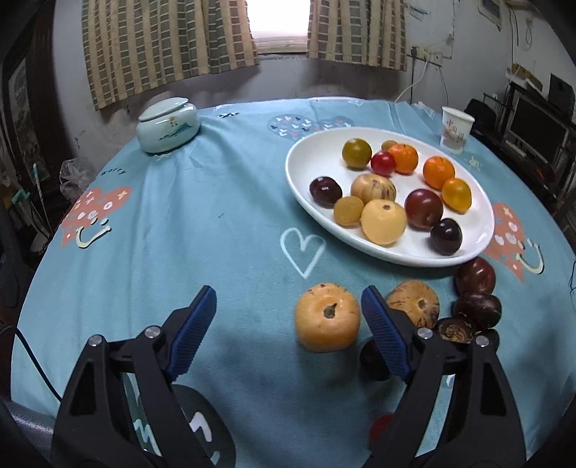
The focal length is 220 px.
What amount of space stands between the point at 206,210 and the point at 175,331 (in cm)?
17.9

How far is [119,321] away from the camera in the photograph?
0.449 feet

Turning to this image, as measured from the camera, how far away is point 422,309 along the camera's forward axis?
0.117 meters

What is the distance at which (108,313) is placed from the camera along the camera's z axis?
0.140m

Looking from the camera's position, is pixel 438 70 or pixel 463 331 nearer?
pixel 463 331

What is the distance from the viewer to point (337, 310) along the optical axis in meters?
0.128

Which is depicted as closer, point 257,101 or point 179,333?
point 179,333

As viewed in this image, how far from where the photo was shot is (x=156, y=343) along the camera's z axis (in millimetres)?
64

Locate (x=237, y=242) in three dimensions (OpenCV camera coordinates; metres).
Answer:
(-0.047, 0.013, 0.201)

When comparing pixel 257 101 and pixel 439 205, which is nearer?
pixel 439 205

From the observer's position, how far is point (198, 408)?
99mm

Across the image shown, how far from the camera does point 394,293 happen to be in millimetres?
131

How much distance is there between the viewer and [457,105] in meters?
0.881

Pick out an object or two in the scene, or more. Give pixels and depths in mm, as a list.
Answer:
- white plate (310, 158): 265 mm
- tablecloth (216, 223): 218 mm

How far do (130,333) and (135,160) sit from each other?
0.355m

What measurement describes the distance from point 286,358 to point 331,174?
8.30 inches

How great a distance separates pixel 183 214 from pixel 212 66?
0.802 metres

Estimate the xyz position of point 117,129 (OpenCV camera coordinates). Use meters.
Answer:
(-0.932, -0.543, 0.855)
